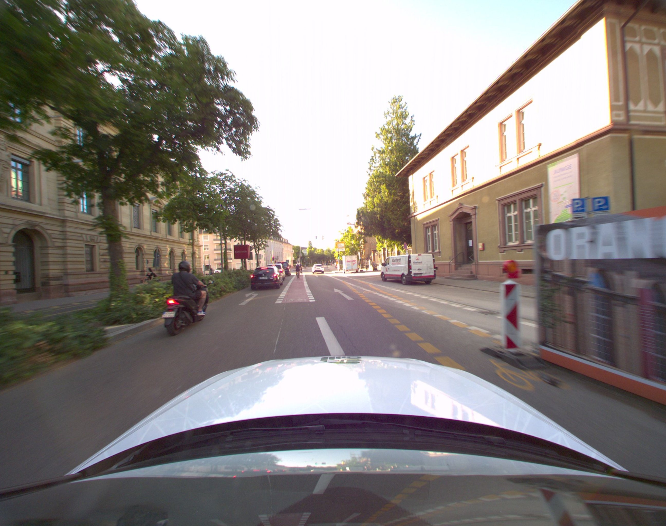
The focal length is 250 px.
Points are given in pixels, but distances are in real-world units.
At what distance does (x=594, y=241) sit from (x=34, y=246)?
2745cm

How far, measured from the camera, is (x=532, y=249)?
3.81 m

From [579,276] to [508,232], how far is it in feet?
40.5

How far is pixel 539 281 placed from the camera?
3755 mm

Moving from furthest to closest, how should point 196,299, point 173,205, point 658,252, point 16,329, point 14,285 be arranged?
point 14,285 → point 173,205 → point 196,299 → point 16,329 → point 658,252

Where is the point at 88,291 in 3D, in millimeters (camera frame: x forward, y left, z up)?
(19424, 19463, -2280)

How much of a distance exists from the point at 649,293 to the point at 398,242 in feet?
94.1

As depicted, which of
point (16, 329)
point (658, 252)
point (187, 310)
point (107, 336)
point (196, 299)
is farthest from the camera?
point (196, 299)

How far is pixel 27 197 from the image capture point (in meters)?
16.6

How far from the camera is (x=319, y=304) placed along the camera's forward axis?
30.8 ft

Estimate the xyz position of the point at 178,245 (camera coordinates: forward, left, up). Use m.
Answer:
(36.31, 23.22, 2.35)

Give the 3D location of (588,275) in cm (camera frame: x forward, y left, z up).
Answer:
(310, -312, -18)

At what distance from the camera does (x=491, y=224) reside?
47.8 ft

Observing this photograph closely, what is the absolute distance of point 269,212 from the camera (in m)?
26.2

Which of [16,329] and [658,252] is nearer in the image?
[658,252]

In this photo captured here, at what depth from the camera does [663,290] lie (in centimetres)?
247

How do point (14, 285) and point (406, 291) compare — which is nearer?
point (406, 291)

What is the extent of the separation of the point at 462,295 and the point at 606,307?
7.89 m

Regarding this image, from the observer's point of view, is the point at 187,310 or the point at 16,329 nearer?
the point at 16,329

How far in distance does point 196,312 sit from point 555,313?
7.34 metres

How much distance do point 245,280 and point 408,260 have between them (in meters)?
11.2

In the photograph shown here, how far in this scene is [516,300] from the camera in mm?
3945

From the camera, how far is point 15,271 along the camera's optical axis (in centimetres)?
1493
